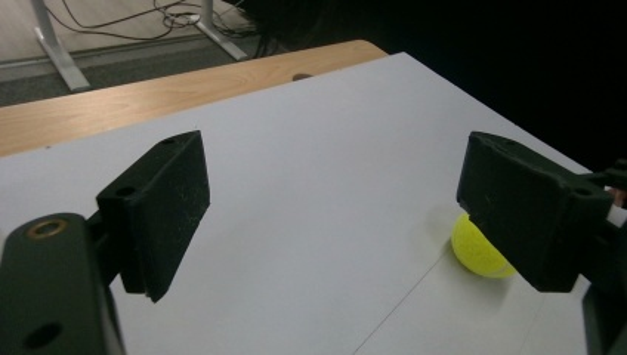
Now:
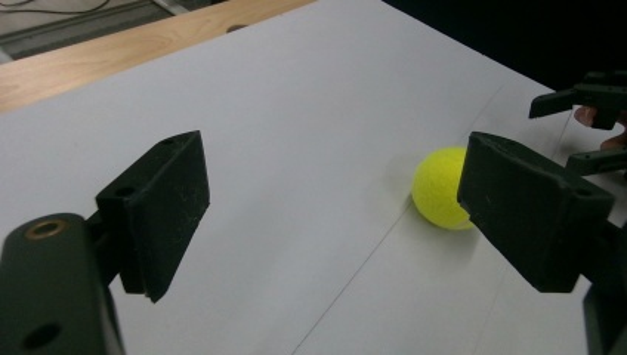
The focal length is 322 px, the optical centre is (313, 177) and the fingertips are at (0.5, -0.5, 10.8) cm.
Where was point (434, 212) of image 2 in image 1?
[472, 259]
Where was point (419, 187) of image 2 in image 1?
[459, 234]
